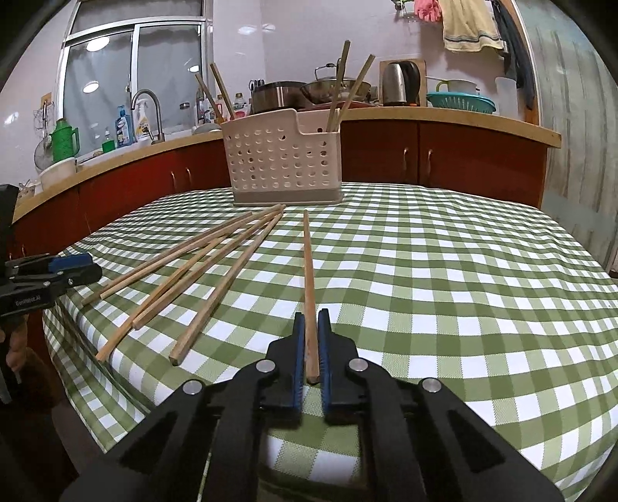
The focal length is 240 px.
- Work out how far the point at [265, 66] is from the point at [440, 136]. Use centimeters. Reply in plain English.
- That's roughly 163.1 centimeters.
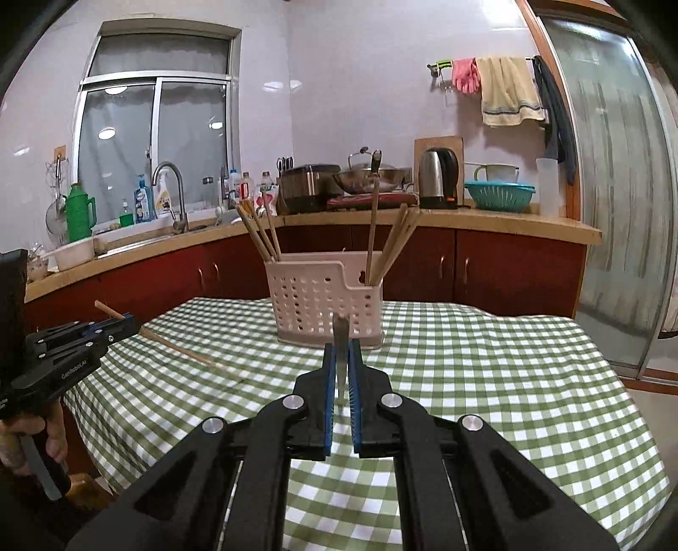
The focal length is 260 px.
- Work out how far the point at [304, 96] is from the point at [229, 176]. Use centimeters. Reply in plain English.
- That's roughly 85.8 centimeters.
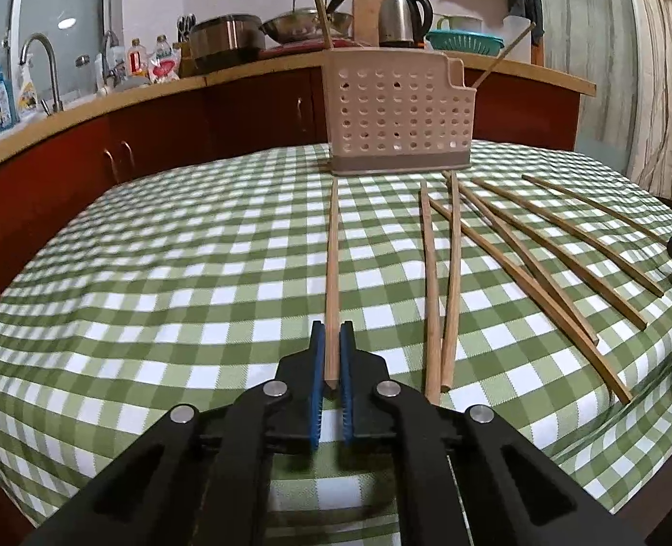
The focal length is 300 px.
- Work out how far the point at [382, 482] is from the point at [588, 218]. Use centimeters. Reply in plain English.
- That's roughly 31.4 centimeters.
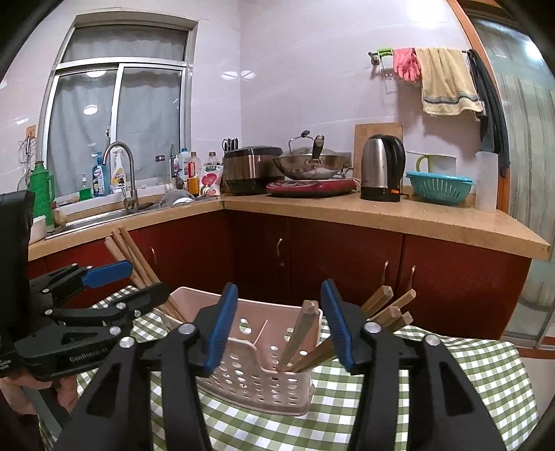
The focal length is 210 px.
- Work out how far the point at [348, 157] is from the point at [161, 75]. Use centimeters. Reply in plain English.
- That's roughly 155.2 centimeters.
